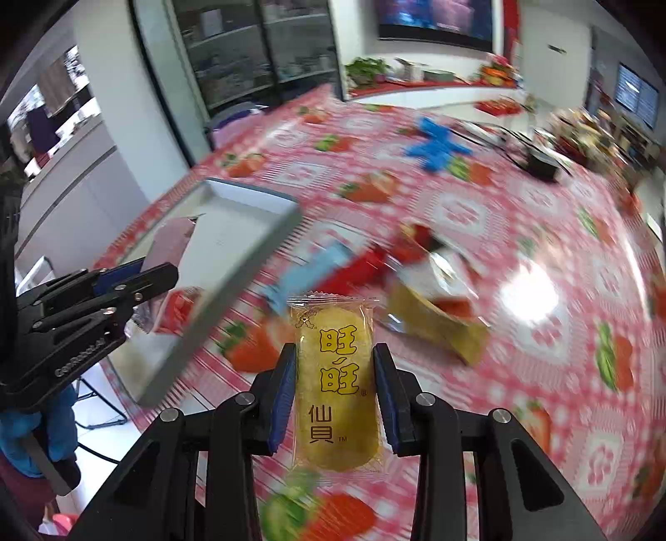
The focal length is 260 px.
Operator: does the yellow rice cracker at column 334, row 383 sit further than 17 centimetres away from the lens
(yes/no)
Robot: No
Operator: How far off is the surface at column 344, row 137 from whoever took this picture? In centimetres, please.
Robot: 45.8 centimetres
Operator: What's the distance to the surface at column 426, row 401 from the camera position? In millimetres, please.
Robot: 73 millimetres
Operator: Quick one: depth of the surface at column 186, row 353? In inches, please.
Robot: 8.5 inches
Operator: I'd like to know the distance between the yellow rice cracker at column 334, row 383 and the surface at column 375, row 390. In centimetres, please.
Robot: 1.8 centimetres
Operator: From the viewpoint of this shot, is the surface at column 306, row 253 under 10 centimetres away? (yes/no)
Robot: No
